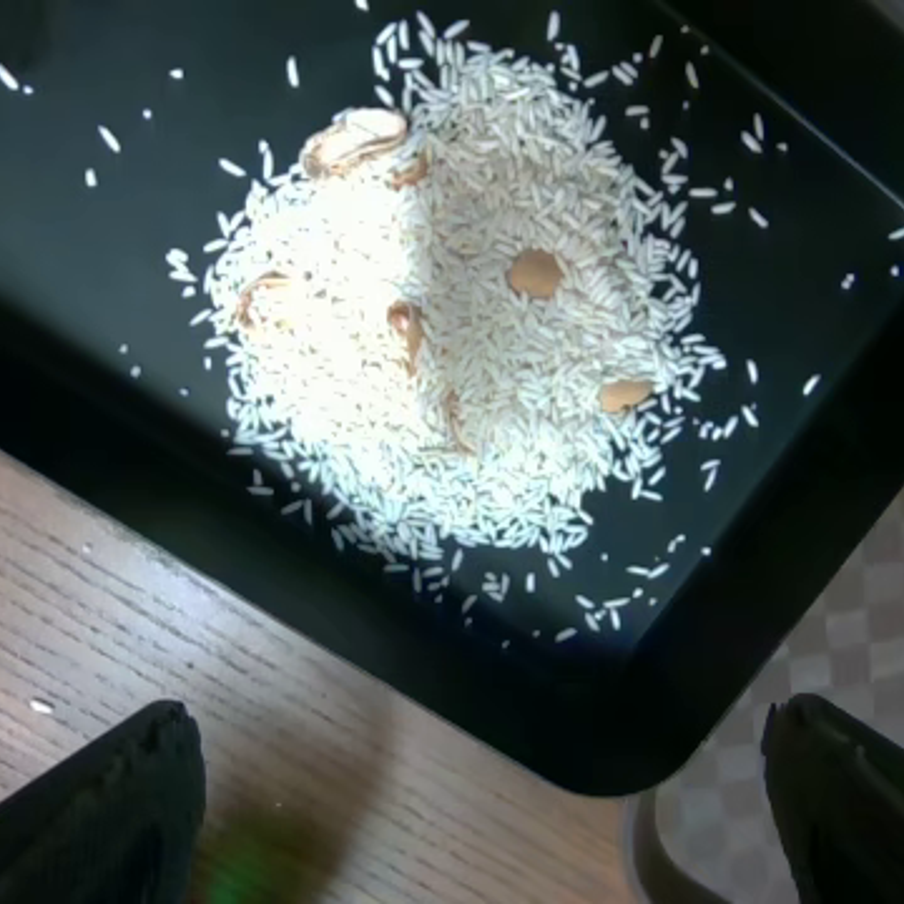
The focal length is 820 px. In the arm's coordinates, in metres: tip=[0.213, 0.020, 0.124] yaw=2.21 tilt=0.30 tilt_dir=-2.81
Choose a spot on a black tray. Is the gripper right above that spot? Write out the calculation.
Black tray: at (23, 252)
Where the gripper would land: (430, 493)
Error right in the picture ≈ -0.103 m
Error up in the picture ≈ 0.063 m
Picture right, in the arm's axes = (cos(yaw), sin(yaw)) = (cos(2.21), sin(2.21)) = (-0.597, 0.803)
Picture up, in the arm's axes = (-sin(yaw), cos(yaw)) = (-0.803, -0.597)
Move = error right × picture right + error up × picture up = -0.103 × (-0.597, 0.803) + 0.063 × (-0.803, -0.597) = (0.011, -0.120) m
New position = tip + move = (0.213, 0.020) + (0.011, -0.120) = (0.224, -0.100) m
Distance to move = √(0.011² + (-0.120)²) = 0.121 m
Lined up (within 0.02 m)? 0.121 ≥ 0.02, so no
